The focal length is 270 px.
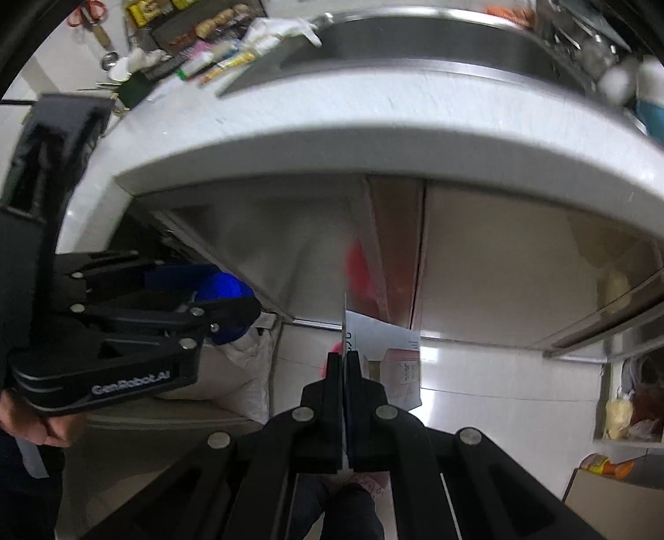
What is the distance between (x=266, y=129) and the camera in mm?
162

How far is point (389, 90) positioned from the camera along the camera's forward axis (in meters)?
0.15

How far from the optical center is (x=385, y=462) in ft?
0.20

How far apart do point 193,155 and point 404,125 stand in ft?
0.56

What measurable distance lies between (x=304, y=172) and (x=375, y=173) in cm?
5.4

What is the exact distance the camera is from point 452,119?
0.13 metres

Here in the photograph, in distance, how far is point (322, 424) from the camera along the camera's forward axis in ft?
0.24

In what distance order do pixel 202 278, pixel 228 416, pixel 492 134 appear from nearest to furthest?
pixel 492 134 < pixel 202 278 < pixel 228 416

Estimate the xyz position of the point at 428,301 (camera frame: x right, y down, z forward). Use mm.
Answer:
(175, 56, 463)

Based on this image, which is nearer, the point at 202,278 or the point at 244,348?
the point at 202,278

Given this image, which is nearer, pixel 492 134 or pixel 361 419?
pixel 361 419

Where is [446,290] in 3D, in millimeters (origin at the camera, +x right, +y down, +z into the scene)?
(179, 30, 396)

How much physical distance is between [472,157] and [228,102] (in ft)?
0.71

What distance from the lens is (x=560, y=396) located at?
0.56m

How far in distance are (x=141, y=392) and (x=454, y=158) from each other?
20.0cm

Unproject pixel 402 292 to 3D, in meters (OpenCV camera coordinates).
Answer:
(0.119, 0.037, 0.443)

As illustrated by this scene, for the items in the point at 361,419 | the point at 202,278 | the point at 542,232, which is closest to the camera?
the point at 361,419

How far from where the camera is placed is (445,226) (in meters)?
0.24

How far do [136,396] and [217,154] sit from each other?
18.3 cm

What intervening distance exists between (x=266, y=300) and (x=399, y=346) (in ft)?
1.82

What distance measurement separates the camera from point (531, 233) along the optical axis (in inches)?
8.05

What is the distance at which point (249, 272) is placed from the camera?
0.52 meters

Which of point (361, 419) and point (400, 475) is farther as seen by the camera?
point (361, 419)
